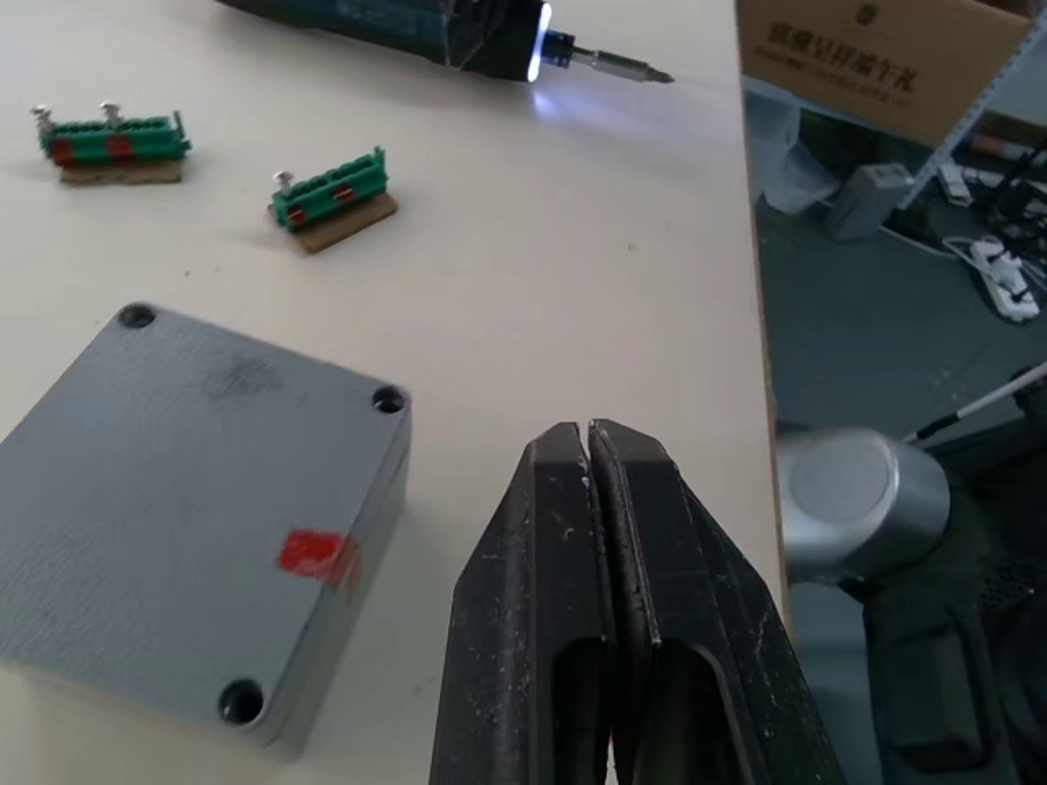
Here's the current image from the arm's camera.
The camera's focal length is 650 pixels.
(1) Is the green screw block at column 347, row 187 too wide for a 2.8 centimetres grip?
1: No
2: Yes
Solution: 1
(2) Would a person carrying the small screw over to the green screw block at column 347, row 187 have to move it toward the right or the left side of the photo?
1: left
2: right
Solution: 2
